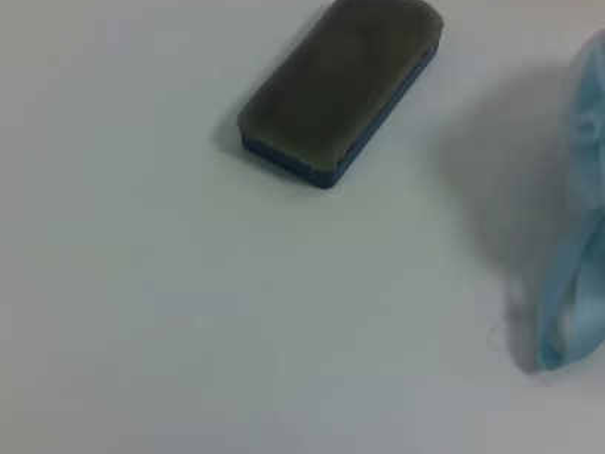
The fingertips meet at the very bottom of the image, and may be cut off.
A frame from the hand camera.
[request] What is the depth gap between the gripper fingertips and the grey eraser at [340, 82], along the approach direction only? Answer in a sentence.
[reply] The forward offset of the grey eraser at [340, 82] from the gripper's fingertips along the tool axis is 9.6 inches.
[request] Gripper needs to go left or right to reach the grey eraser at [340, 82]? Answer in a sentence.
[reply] Relative to the end effector, the grey eraser at [340, 82] falls on the right.
